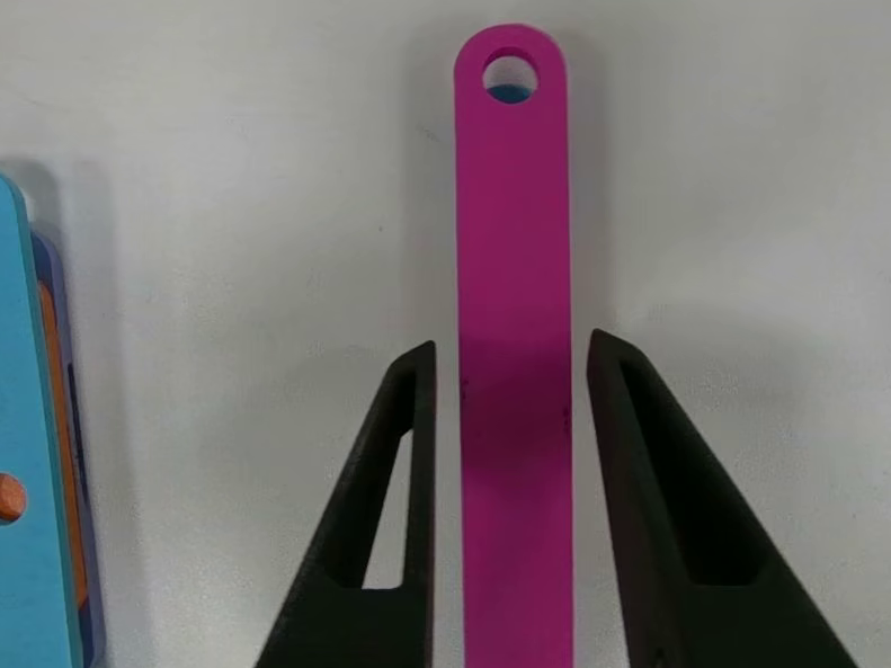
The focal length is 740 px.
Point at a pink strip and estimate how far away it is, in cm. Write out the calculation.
Pixel: (513, 169)
Edges: (459, 371), (570, 369)
Span in the image = sqrt((570 - 459)**2 + (371 - 369)**2) = 111 px
Actual span ~ 1.9 cm
Depth = focal length * actual span / span in the image = 740 * 1.9 / 111 = 12.7 cm
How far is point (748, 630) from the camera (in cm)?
7.6
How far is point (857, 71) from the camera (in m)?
0.135
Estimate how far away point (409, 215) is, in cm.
13.7
